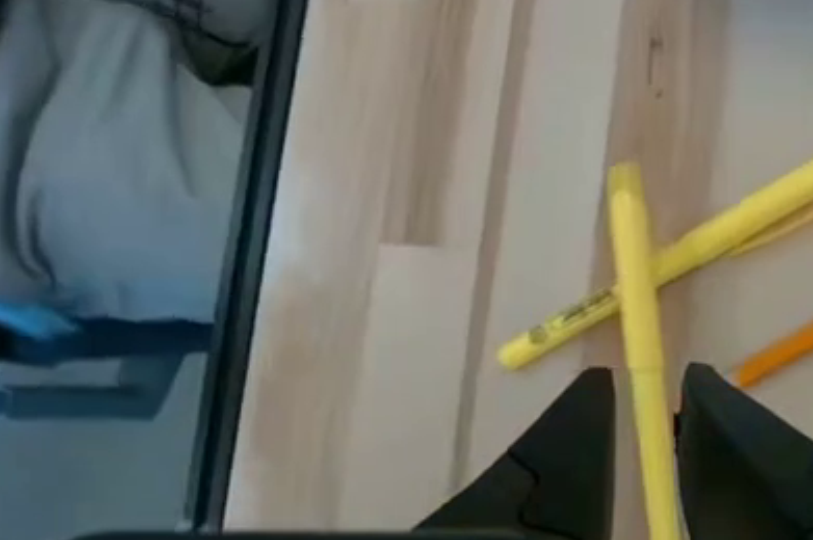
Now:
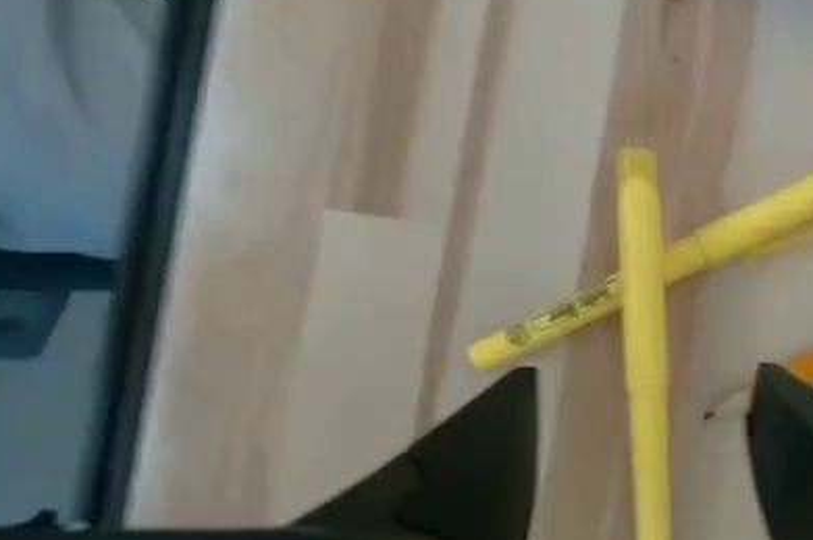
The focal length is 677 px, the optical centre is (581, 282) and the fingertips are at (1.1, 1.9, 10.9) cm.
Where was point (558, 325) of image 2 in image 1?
[571, 324]
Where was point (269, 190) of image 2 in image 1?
[334, 233]
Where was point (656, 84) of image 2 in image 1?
[644, 116]
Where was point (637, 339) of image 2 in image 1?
[634, 334]
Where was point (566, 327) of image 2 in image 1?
[579, 325]
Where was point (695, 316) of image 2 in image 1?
[690, 309]
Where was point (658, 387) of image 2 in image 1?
[653, 368]
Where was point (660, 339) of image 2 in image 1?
[654, 332]
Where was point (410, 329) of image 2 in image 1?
[450, 340]
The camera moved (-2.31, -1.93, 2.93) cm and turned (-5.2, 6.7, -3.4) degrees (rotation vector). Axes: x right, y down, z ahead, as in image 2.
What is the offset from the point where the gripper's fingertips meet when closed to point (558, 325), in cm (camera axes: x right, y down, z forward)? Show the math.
Same point in image 1: (571, 324)
Lens distortion: small
Corrected for the turn = (571, 324) rotated by (5.2, -6.7, 3.4) degrees = (491, 260)
Shift in x = 491 - 558 = -67 px
Pixels from centre = 491 - 581 = -90 px
Depth = (focal length * move right - pixels from centre * move ahead) / shift = (677 * (-2.31) - (-90) * 2.93) / (-67) = (-1563.87 - (-263.7)) / (-67) = -1300.17 / (-67) = 19.4 cm
Right of the camera = (x - centre x) * depth / focal length = (558 - 581) * 19.4 / 677 = -0.7 cm
Down from the camera = (y - centre y) * depth / focal length = (325 - 282) * 19.4 / 677 = 1.2 cm
From the fingertips = (right, down, depth) - fingertips = (-0.7, 1.2, 19.4) - (1.1, 1.9, 10.9) = (-1.8, -0.7, 8.5) cm
Would the fingertips close on that exact spot? no
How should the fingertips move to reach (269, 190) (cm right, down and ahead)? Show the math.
Same point in image 1: (334, 233)
Lens distortion: small
Corrected for the turn = (334, 233) rotated by (5.2, -6.7, 3.4) degrees = (242, 148)
Shift in y = 148 - 190 = -42 px
Pixels from centre = 148 - 282 = -134 px
Depth = (focal length * move down - pixels from centre * move ahead) / shift = (677 * (-1.93) - (-134) * 2.93) / (-42) = (-1306.61 - (-392.62)) / (-42) = -913.99 / (-42) = 21.8 cm
Right of the camera = (x - centre x) * depth / focal length = (269 - 581) * 21.8 / 677 = -10.0 cm
Down from the camera = (y - centre y) * depth / focal length = (190 - 282) * 21.8 / 677 = -3.0 cm
From the fingertips = (right, down, depth) - fingertips = (-10.0, -3.0, 21.8) - (1.1, 1.9, 10.9) = (-11.1, -4.9, 10.9) cm
Would the fingertips close on that exact spot? no
